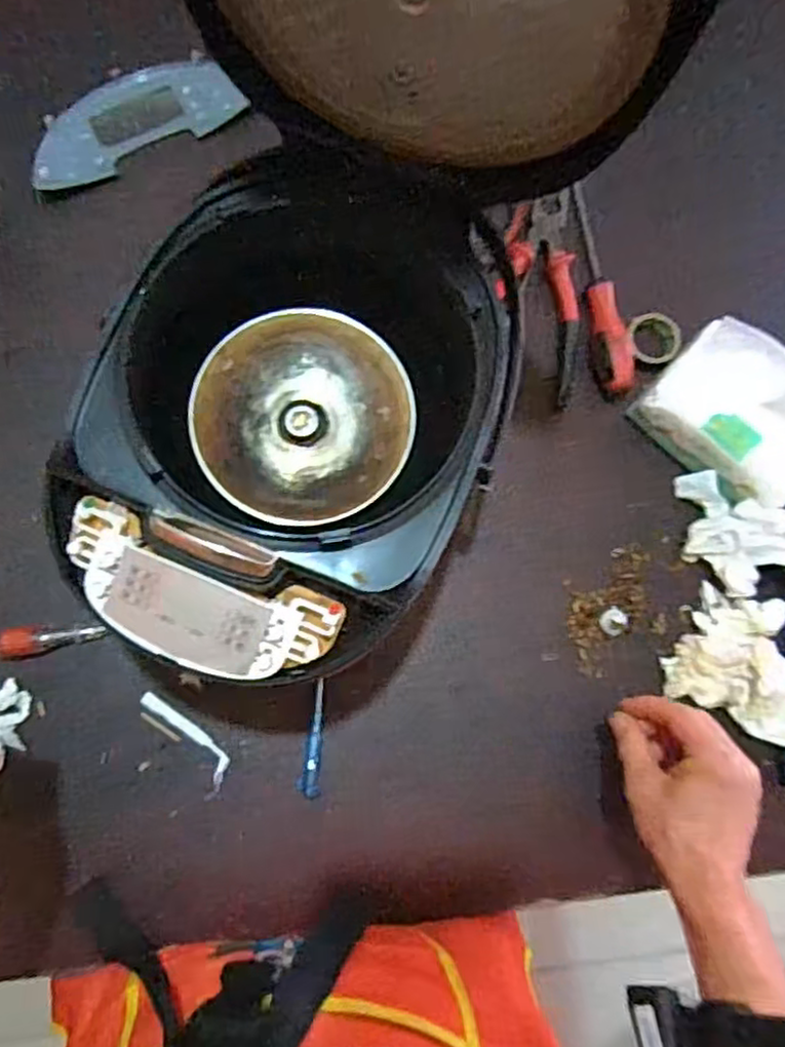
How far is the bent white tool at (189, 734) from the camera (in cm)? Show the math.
Edges: (146, 692), (224, 779)
Real span parallel to the image plane ≈ 9.7 cm
Span in pixels = √((224 - 146)² + (779 - 692)²) = 117 px
Focal length ≈ 710 px
Depth = focal length · real span / span in pixels = 710 · 9.7 / 117 = 58.9 cm
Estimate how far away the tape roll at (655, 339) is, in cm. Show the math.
Edges: (655, 312), (655, 367)
Real span parallel to the image plane ≈ 4.9 cm
Span in pixels = 367 - 312 = 55 px
Depth = focal length · real span / span in pixels = 710 · 4.9 / 55 = 63.3 cm
